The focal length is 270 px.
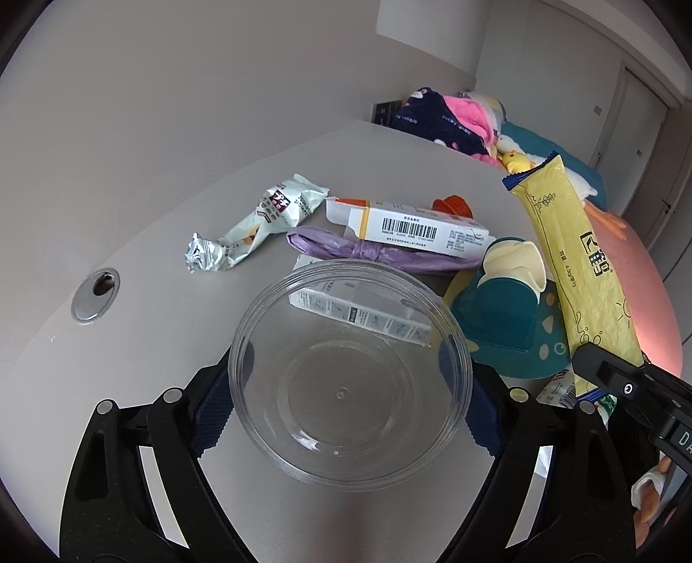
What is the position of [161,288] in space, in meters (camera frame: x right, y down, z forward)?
(-0.152, 0.010, 0.180)

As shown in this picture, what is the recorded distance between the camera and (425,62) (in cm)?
67.2

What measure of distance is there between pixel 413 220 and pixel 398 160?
26.7 cm

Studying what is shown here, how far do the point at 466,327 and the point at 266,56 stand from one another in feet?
1.198

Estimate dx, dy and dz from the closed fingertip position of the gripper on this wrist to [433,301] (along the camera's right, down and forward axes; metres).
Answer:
(0.032, -0.026, -0.036)

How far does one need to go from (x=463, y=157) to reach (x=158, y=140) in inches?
19.68

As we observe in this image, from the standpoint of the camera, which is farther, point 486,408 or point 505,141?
point 505,141

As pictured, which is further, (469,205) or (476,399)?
(469,205)

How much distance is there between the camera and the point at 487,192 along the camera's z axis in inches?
14.10

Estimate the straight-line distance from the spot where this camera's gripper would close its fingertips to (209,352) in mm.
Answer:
94

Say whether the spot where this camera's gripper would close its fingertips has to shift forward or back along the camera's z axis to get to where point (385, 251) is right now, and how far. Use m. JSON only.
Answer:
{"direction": "forward", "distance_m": 0.054}

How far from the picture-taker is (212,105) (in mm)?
227

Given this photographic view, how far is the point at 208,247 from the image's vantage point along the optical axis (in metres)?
0.171

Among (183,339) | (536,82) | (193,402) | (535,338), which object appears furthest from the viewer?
(536,82)

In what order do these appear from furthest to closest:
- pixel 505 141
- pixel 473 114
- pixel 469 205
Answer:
pixel 505 141 → pixel 473 114 → pixel 469 205

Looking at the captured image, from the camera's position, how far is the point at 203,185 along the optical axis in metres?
0.278

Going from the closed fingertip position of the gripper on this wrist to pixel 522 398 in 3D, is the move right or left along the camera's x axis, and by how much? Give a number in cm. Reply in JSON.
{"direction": "right", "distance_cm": 5.6}

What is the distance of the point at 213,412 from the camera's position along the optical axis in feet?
0.237

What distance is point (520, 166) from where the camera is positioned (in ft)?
3.950

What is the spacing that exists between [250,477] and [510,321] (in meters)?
0.168

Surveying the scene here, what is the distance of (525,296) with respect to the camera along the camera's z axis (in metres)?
0.123

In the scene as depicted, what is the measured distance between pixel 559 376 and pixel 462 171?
362mm

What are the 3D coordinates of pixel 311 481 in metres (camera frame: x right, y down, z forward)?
(-0.013, 0.073, 0.075)

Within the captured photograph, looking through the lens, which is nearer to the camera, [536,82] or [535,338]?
[535,338]

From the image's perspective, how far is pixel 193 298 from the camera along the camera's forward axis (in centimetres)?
17.9

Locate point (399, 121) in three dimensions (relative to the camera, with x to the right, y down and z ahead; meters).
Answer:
(0.133, -0.398, 0.598)

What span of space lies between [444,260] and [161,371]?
0.695 feet
